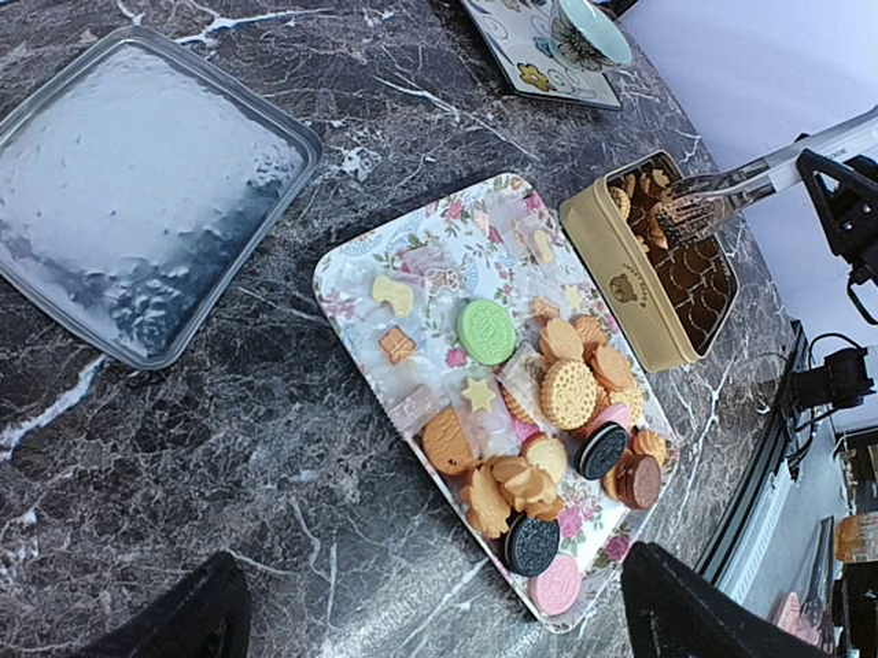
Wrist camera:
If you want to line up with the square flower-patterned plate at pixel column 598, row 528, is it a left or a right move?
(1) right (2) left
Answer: 1
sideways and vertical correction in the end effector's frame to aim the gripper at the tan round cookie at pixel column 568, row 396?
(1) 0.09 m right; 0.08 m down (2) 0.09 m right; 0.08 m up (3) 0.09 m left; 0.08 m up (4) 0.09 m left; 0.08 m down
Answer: 1
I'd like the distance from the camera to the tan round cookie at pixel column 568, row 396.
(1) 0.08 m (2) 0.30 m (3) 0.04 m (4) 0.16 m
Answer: 2
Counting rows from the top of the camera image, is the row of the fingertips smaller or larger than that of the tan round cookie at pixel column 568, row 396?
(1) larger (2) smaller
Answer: 1
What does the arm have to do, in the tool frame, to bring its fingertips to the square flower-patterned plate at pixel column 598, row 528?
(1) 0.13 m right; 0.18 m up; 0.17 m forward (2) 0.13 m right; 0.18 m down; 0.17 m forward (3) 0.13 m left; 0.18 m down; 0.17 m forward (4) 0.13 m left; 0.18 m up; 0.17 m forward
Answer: 2
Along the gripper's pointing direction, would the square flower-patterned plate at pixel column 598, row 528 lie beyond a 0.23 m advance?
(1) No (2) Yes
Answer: 1
